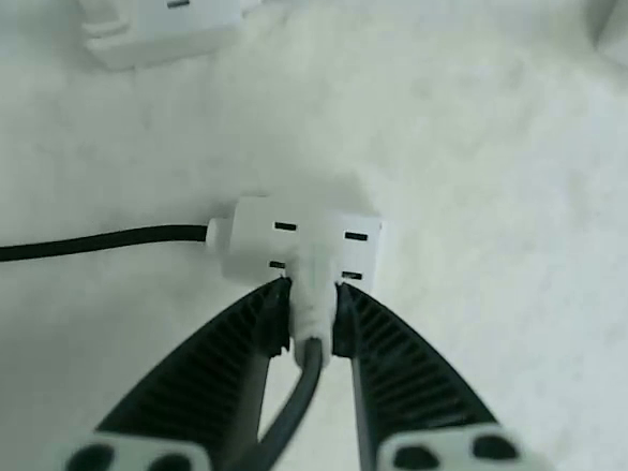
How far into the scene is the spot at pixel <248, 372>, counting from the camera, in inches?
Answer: About 4.0 inches.
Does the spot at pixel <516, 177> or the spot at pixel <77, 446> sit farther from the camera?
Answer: The spot at pixel <516, 177> is further.
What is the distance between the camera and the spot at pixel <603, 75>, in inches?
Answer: It's about 6.9 inches away.
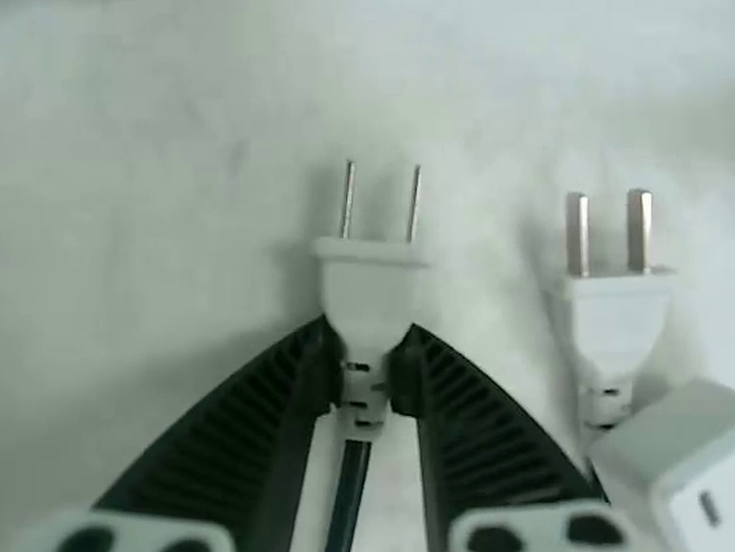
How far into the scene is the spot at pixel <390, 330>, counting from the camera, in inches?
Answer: About 4.6 inches.
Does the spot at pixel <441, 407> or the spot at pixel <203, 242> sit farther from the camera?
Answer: The spot at pixel <203, 242> is further.
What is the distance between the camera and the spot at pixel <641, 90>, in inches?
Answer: It's about 4.8 inches away.
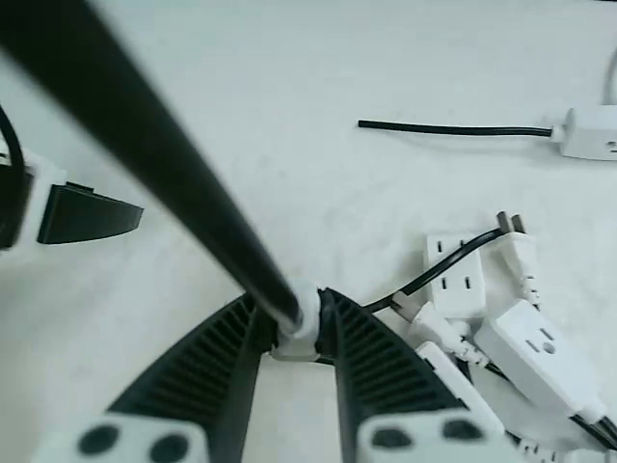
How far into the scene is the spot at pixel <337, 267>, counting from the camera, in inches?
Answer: About 10.3 inches.
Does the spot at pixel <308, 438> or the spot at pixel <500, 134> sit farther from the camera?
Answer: The spot at pixel <500, 134> is further.
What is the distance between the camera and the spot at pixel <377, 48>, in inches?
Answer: It's about 14.2 inches away.
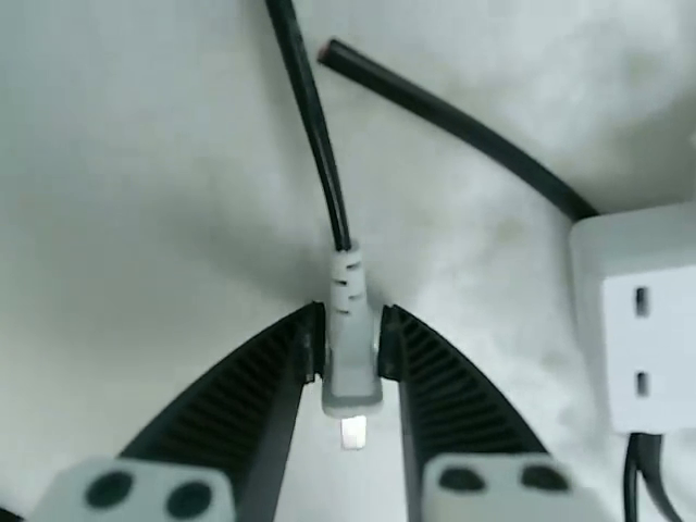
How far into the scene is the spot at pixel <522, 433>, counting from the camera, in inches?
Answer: About 3.4 inches.
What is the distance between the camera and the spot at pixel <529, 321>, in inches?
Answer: It's about 4.9 inches away.
